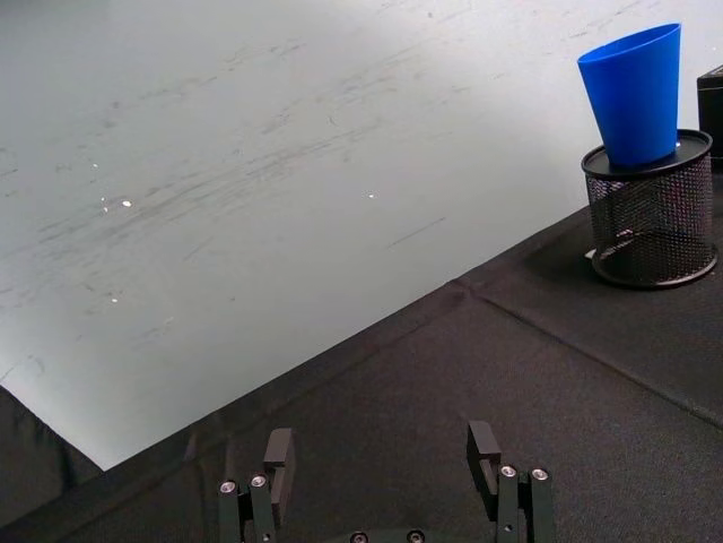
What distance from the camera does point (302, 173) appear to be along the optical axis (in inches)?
25.87

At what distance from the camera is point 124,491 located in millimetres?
370

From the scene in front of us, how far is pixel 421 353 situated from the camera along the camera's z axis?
1.262 feet

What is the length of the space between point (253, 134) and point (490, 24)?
39.7cm

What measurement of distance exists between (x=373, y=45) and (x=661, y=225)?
46.7 cm

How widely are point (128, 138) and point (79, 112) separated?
0.060 meters

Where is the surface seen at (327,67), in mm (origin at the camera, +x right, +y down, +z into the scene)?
(-51, -276, 622)

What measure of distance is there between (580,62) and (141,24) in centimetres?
50.9

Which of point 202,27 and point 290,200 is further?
point 290,200

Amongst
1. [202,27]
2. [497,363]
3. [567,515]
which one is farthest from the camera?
[202,27]

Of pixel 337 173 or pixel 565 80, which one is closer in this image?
pixel 337 173

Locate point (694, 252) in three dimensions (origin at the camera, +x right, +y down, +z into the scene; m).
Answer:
(0.246, -0.009, 0.328)

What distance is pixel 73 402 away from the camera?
0.661m

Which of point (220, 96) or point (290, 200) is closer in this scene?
point (220, 96)

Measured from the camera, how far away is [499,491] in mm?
139

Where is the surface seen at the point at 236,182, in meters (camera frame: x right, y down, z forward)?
(-0.180, -0.116, 0.633)

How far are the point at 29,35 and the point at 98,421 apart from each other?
536 millimetres

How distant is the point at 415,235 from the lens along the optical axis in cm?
74.7

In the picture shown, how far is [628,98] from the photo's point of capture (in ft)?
0.988

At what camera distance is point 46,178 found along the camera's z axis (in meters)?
0.562

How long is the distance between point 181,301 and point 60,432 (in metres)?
0.274

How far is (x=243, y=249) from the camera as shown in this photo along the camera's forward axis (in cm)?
66.6

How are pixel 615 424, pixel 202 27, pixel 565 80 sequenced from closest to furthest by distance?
pixel 615 424
pixel 202 27
pixel 565 80
